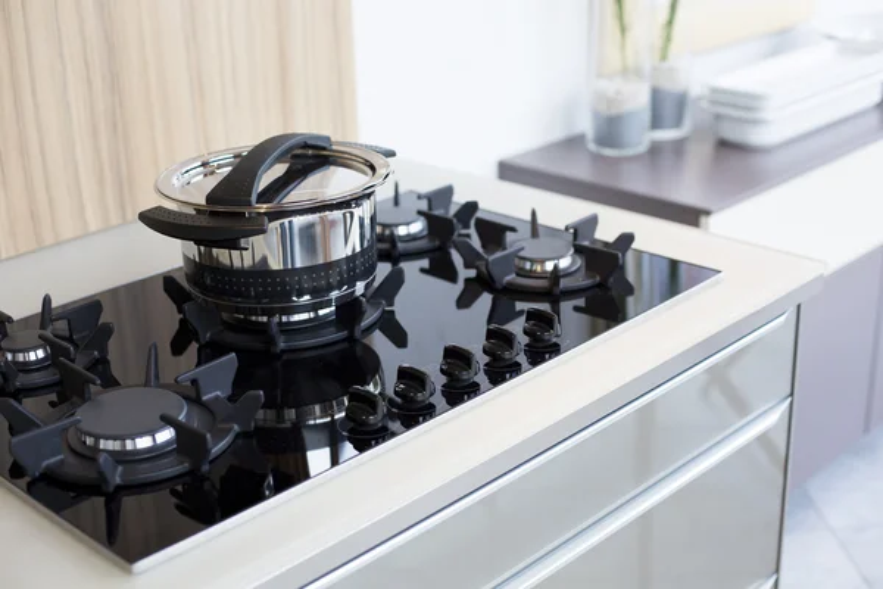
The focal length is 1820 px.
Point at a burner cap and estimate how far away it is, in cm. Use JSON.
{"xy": [130, 421], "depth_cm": 155.8}
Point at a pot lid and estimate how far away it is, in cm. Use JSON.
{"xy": [277, 175], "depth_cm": 185.0}
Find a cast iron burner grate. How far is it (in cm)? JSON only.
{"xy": [290, 333], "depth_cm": 177.5}
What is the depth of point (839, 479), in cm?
298.7
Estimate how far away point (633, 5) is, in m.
2.73
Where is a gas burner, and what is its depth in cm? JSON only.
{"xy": [181, 489], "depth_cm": 151.0}
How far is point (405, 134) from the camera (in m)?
2.44
